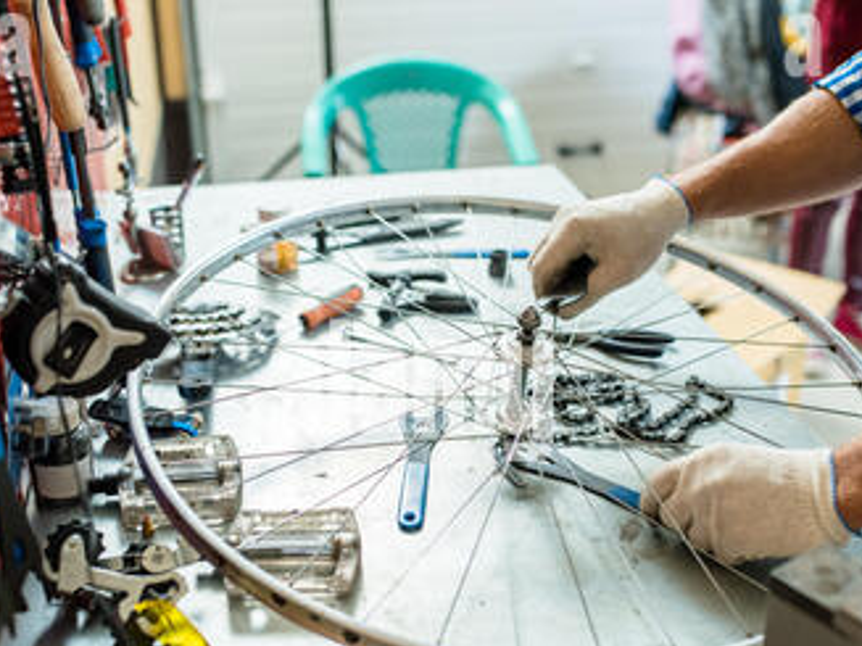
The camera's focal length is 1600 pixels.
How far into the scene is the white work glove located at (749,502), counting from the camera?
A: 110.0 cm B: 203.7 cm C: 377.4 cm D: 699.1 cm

A

